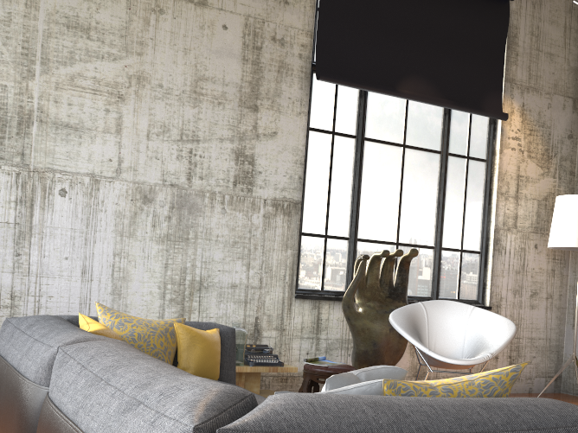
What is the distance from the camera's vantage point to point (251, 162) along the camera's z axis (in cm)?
716

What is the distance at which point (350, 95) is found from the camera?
7859 millimetres

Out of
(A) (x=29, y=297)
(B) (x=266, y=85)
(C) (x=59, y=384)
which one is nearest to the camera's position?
(C) (x=59, y=384)

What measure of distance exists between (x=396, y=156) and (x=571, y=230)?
203 centimetres

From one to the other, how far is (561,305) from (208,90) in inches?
197

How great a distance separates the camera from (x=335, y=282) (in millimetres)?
7696

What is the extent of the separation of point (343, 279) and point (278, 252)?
0.86 meters

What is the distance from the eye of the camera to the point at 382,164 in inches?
316

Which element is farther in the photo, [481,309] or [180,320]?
[481,309]

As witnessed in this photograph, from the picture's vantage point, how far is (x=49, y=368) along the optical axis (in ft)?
9.07

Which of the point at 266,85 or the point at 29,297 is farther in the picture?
the point at 266,85

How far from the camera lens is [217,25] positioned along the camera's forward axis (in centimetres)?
704

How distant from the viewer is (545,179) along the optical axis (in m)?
9.06

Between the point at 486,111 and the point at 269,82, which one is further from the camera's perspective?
the point at 486,111

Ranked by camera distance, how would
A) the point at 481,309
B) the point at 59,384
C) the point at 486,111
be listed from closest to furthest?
the point at 59,384
the point at 481,309
the point at 486,111

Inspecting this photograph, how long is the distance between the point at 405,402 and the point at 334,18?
625cm

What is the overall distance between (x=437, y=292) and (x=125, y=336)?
201 inches

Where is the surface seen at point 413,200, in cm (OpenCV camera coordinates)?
(132, -17, 821)

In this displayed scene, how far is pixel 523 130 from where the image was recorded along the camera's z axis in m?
8.91

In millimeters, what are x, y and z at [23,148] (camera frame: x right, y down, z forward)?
(-2127, -547, 6146)

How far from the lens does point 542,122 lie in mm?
9053

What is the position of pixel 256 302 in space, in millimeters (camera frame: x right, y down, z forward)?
(-304, 810, 7132)

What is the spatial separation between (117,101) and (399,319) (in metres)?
3.01
